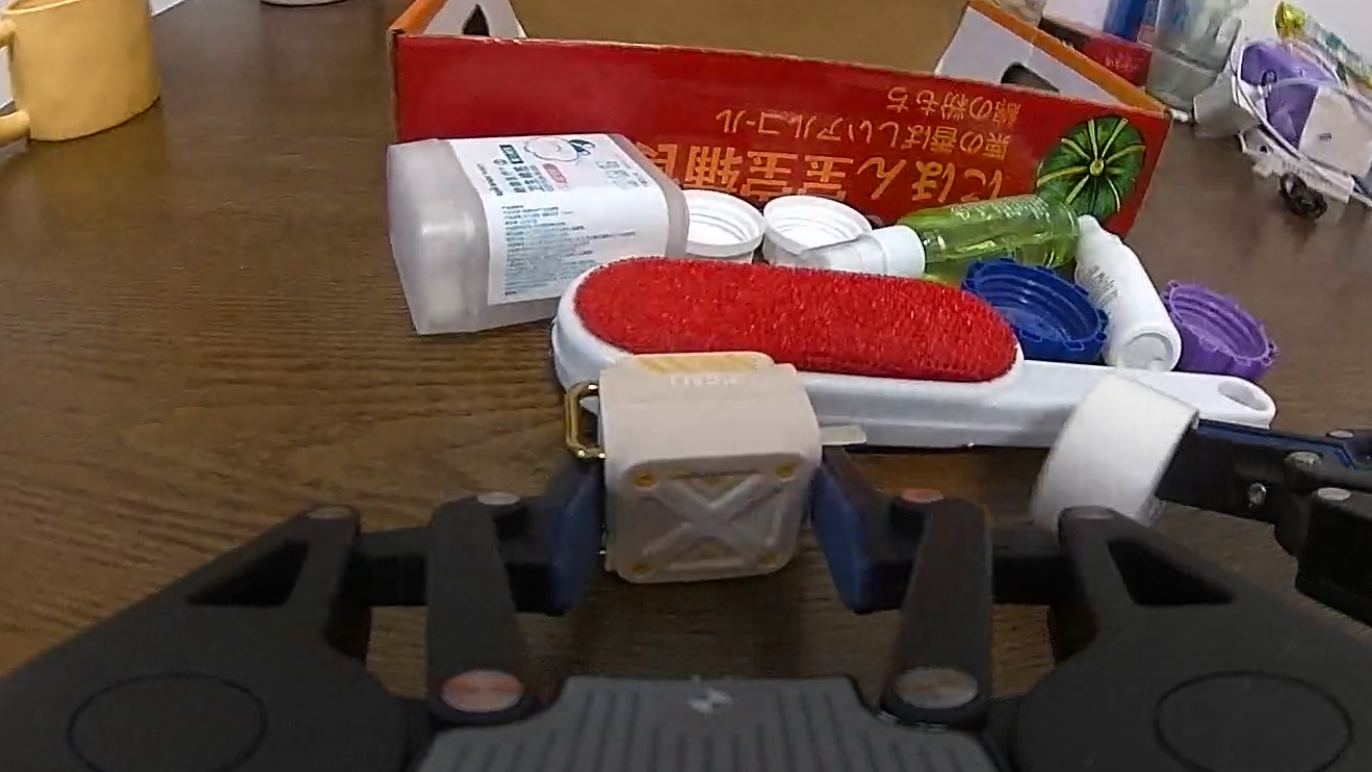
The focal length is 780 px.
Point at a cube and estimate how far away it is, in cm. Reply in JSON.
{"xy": [706, 482], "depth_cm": 13.9}
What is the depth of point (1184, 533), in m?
0.186
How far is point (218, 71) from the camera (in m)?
0.405
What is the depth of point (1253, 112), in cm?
53.5
